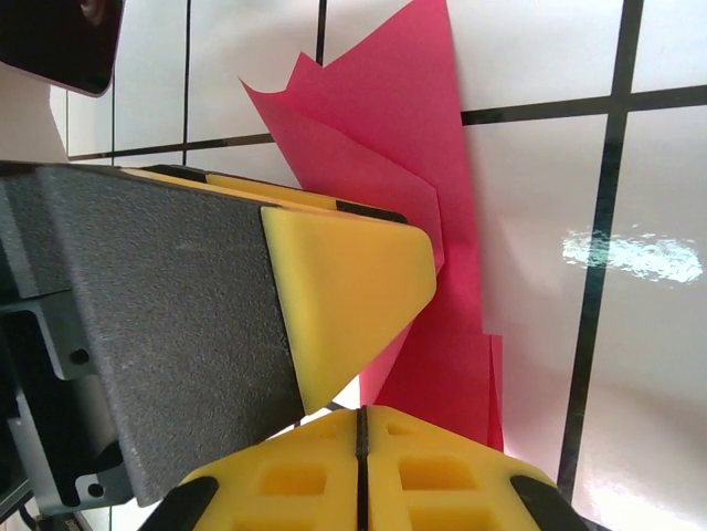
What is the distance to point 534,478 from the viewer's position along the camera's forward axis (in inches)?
2.44

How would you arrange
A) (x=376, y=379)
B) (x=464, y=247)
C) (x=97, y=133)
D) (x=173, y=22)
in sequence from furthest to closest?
1. (x=97, y=133)
2. (x=173, y=22)
3. (x=376, y=379)
4. (x=464, y=247)

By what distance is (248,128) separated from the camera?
19.0cm

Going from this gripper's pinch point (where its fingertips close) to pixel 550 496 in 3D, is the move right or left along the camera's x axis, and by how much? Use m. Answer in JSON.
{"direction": "right", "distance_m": 0.024}

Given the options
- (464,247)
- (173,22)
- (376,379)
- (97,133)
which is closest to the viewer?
(464,247)

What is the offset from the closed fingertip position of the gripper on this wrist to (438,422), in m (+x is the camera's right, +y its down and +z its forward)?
(0.024, 0.011, 0.039)

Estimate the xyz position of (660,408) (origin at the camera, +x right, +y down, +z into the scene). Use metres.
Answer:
(0.067, 0.030, 0.095)

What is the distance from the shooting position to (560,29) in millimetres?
105

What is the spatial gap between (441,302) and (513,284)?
0.072ft

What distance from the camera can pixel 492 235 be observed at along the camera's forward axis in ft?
0.39

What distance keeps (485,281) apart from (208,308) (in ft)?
0.26

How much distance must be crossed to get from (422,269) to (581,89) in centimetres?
5.9

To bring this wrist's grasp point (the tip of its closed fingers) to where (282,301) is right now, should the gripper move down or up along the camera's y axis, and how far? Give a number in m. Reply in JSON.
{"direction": "up", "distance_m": 0.029}

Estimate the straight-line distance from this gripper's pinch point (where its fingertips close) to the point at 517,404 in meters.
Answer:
0.05

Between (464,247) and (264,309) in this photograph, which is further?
(464,247)

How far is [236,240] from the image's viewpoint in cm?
6.6

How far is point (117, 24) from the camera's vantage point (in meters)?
0.12

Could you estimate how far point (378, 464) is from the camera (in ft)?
0.22

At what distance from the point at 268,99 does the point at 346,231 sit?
126 mm

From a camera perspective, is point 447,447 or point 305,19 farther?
point 305,19

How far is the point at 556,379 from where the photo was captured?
0.11 metres

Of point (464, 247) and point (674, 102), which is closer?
point (674, 102)

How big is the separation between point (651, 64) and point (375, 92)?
77 millimetres

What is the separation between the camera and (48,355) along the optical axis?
7.7 cm

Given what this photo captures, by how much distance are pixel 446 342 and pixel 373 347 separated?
0.05 metres

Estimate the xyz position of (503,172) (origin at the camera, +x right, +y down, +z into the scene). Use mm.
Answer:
(40, -26, 116)

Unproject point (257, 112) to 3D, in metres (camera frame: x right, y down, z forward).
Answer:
(-0.040, -0.066, 0.183)
